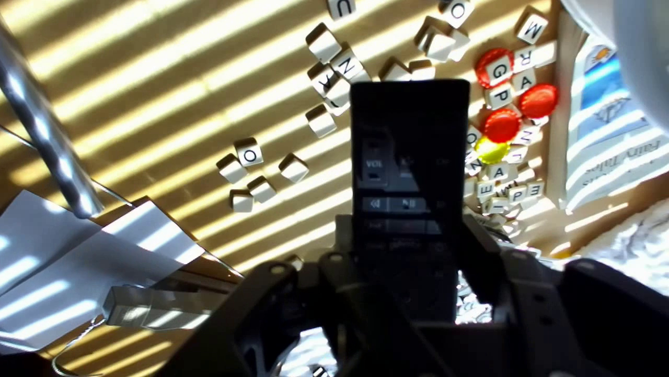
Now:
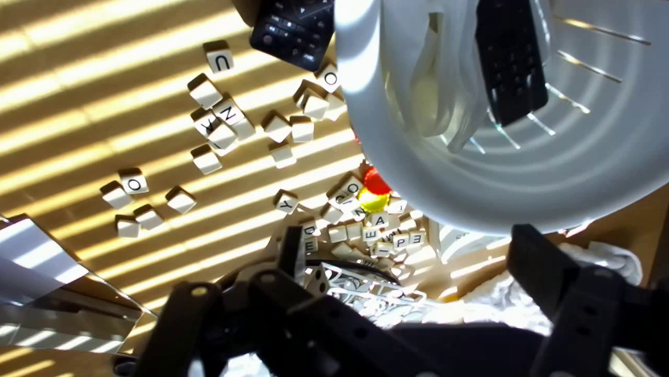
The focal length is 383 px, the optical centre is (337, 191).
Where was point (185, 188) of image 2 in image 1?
[298, 155]
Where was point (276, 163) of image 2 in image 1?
hidden
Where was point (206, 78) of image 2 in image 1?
[325, 28]
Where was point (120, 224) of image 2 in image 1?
[235, 199]
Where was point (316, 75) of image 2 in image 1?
[442, 9]
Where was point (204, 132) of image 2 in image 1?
[321, 90]
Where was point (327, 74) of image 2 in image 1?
[454, 6]
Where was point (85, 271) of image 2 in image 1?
[202, 251]
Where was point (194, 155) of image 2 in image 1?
[309, 117]
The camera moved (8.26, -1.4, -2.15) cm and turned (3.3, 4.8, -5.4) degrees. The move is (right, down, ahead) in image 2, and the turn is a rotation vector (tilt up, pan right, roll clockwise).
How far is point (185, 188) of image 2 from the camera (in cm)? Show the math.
In image 1: (298, 155)
Lens distortion: small
Without the rotation = (298, 155) rotated by (-3.3, -4.8, 5.4) degrees = (268, 172)
Disparity in x = 268 - 185 = 83 px
Pixels from centre = 268 - 337 = -69 px
Depth = (focal length × move right - pixels from centre × move ahead) / disparity = (383 × 8.26 - (-69) × (-2.15)) / 83 = (3163.58 - 148.35) / 83 = 3015.23 / 83 = 36.3 cm
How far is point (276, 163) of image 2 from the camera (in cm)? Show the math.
In image 1: hidden, so can't triangulate
Depth by eye ≈ 36.5 cm
